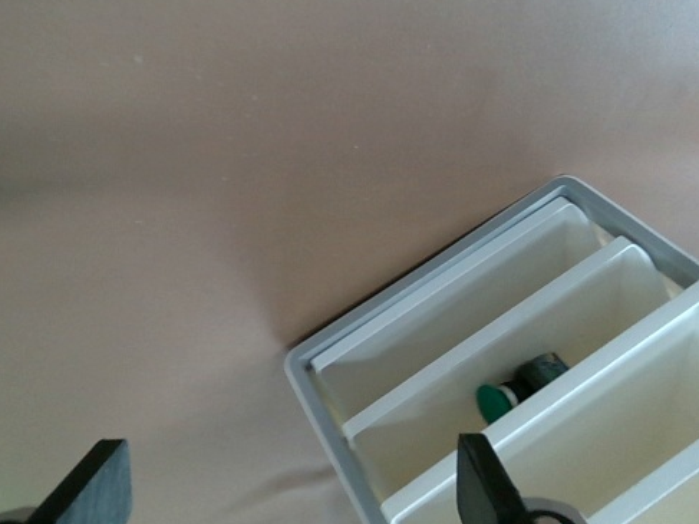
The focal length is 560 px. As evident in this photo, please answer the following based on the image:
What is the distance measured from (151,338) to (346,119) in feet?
0.66

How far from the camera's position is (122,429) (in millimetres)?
435

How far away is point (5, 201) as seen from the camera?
0.923ft

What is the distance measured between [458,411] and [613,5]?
0.32 metres

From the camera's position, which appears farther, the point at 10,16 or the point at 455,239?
the point at 455,239

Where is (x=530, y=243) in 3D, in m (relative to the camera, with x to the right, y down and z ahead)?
(0.148, -0.016, 0.460)

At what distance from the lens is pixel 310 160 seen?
0.35 metres

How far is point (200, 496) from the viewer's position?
0.55 meters

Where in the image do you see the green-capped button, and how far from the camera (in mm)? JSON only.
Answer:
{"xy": [494, 401], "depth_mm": 449}

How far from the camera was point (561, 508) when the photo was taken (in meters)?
0.12

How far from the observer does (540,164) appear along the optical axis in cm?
44.9

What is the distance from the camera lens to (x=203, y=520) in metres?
0.58

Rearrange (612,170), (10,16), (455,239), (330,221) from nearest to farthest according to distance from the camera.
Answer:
(10,16) < (330,221) < (455,239) < (612,170)

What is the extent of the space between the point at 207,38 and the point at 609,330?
1.301ft

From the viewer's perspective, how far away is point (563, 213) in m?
0.45

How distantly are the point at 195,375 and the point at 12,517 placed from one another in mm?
326

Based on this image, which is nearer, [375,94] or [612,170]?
[375,94]

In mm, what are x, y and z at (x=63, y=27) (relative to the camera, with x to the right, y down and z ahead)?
(-130, -106, 243)
